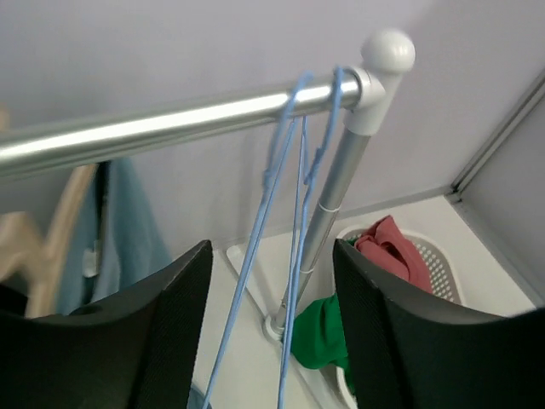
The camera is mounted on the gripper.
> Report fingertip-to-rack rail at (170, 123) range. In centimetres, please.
7.2
